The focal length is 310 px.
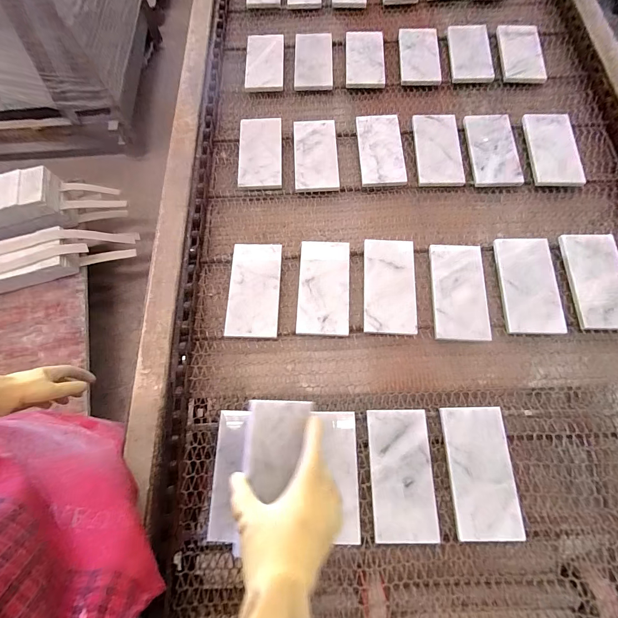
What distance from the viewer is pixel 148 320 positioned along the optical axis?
1.609 ft

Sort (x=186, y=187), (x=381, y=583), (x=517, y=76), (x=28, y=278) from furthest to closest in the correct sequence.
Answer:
(x=28, y=278), (x=517, y=76), (x=186, y=187), (x=381, y=583)

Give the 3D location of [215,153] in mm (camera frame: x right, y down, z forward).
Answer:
(-178, -295, 599)

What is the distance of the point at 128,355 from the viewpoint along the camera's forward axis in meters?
1.319

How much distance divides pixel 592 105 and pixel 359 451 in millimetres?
805

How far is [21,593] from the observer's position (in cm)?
18.7

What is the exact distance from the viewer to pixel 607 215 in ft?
1.809

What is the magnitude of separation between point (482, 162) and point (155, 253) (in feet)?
1.972

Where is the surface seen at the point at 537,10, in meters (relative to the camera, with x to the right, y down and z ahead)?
(0.540, -0.705, 0.743)

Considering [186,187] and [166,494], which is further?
[186,187]

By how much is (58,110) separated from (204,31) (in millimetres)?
1134

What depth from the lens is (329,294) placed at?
1.597ft

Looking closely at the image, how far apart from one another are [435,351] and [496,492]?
194mm

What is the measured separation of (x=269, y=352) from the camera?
490 mm

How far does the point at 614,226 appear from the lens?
544 millimetres

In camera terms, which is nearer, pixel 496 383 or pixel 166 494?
pixel 166 494

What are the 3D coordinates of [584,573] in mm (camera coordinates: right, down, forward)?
(349, 334, 398)

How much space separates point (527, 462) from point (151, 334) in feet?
1.865

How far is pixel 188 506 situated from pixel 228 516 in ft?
0.206

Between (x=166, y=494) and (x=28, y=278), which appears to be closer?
(x=166, y=494)

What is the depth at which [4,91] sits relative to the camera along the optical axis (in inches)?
54.61

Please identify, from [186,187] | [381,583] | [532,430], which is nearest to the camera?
[381,583]

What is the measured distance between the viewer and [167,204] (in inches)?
22.11
